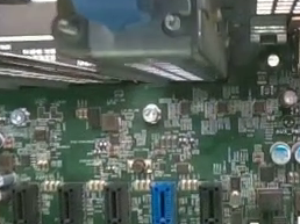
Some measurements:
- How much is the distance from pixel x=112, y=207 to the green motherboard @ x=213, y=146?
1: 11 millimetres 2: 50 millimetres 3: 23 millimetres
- 2
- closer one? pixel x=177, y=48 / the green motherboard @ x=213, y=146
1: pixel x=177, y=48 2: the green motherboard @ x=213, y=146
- 1
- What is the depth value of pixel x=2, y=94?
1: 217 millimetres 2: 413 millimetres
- 1
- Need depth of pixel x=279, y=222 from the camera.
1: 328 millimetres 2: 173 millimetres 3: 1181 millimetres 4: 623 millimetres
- 2
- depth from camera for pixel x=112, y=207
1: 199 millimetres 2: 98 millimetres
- 1
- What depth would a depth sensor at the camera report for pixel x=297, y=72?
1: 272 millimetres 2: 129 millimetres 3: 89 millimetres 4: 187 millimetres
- 4
